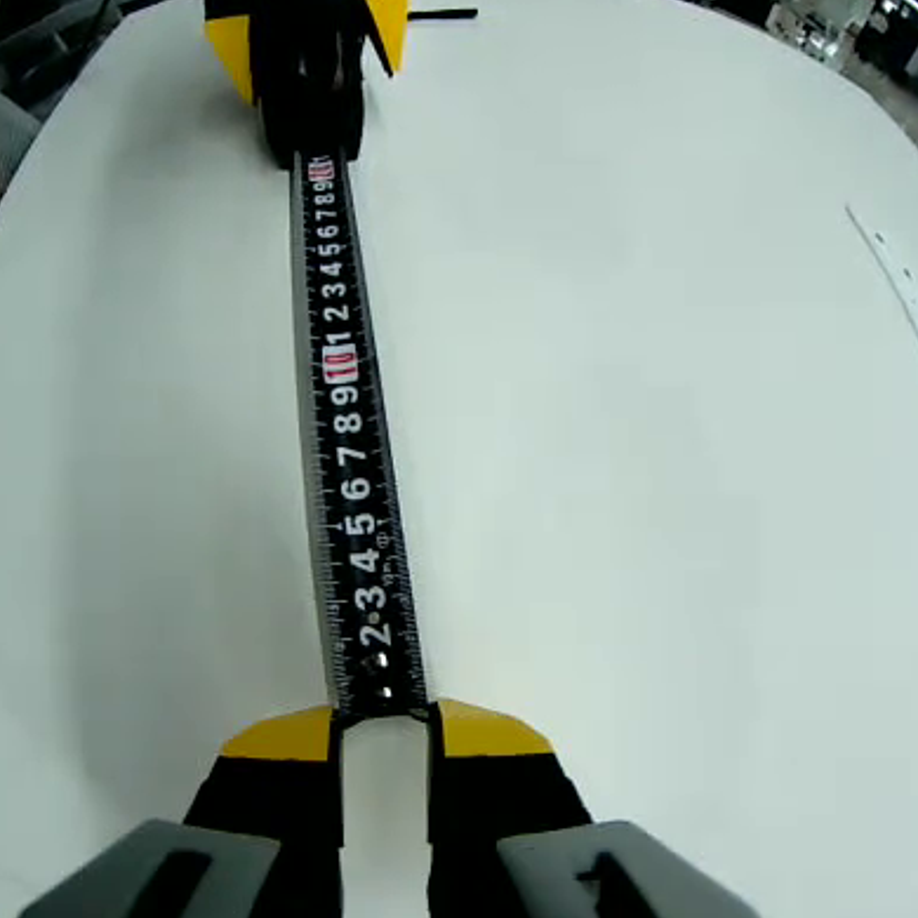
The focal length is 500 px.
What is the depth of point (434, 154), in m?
0.195
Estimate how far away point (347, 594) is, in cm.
13.0
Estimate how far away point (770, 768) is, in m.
0.116
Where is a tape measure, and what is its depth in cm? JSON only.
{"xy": [366, 603], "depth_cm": 12.9}
